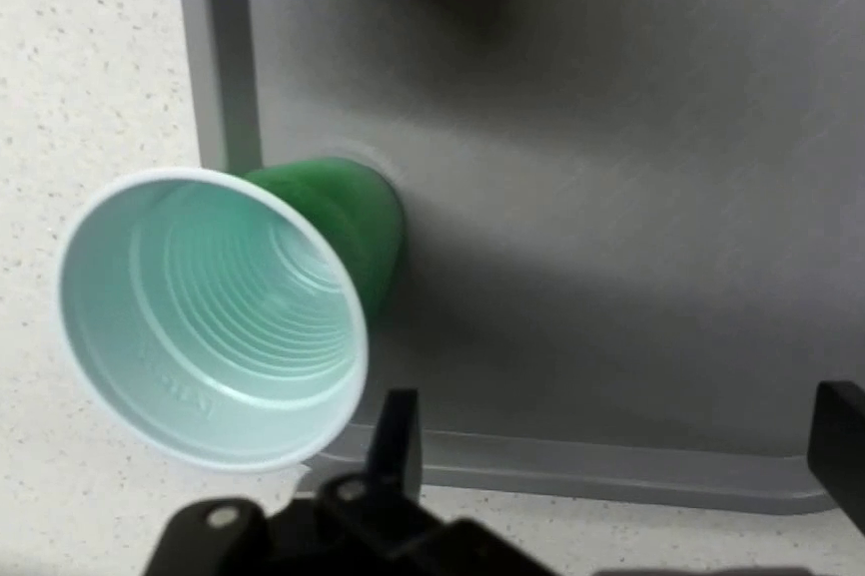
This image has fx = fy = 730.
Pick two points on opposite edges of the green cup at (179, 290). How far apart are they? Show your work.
Actual size: about 8.8 cm
Edges: (84, 212), (343, 426)
Size in the image = sqrt((343 - 84)^2 + (426 - 212)^2) = 336 px
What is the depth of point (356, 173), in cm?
27.7
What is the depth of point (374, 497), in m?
0.11
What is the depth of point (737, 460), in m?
0.33
